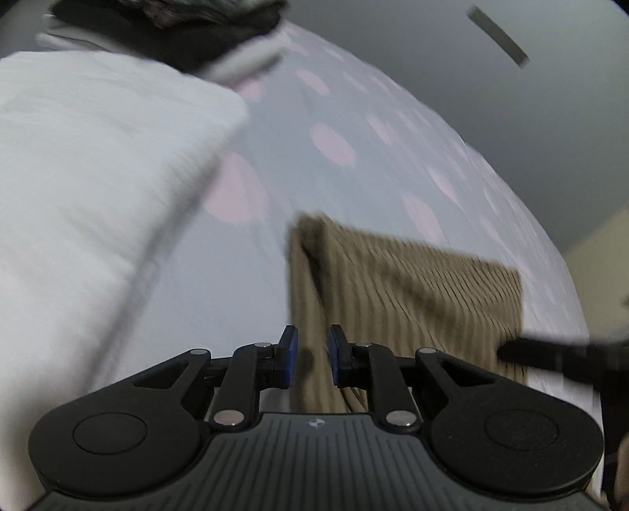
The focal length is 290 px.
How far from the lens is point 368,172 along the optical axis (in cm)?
36.2

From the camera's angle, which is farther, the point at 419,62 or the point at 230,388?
the point at 419,62

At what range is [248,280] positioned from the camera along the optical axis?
0.203m

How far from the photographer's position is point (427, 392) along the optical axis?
0.256 ft

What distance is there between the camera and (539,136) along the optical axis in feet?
4.275

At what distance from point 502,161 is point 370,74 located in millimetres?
1326

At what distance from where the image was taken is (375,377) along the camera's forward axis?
7.9 centimetres

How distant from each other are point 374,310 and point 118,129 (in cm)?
22.2

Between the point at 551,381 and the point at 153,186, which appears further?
the point at 551,381

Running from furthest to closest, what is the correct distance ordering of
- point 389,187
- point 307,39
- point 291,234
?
point 307,39 > point 389,187 > point 291,234

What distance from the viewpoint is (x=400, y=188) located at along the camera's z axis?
0.385 m

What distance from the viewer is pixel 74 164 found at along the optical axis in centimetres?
10.1

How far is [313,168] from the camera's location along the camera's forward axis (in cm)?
30.8

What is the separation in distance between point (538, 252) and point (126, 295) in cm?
97.6

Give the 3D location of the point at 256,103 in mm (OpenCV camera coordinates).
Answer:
(-74, -197, 323)

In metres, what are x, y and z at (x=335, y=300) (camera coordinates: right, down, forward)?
(0.014, 0.029, 0.219)

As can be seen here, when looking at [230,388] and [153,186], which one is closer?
[230,388]

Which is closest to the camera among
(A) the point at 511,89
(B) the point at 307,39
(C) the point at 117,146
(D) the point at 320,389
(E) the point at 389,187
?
(C) the point at 117,146

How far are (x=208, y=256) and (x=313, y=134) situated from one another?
0.226m

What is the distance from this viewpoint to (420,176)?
1.476 feet

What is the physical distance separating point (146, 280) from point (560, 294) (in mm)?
1030

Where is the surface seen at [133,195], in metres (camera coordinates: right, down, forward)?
(-0.085, -0.031, 0.114)

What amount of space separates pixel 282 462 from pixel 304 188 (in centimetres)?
25.9
